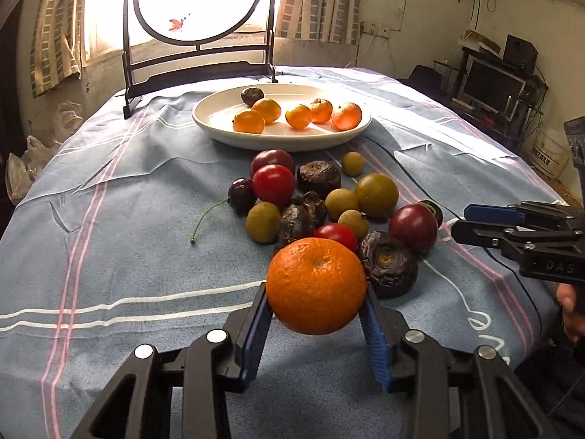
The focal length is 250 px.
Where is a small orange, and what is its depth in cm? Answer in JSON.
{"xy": [316, 284], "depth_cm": 9.5}
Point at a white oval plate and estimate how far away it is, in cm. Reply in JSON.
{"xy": [214, 112], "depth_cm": 33.1}
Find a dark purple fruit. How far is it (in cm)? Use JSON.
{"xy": [241, 198], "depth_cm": 19.0}
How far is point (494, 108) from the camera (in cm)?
112.1
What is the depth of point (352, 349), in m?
0.117
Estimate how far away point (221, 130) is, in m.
0.240
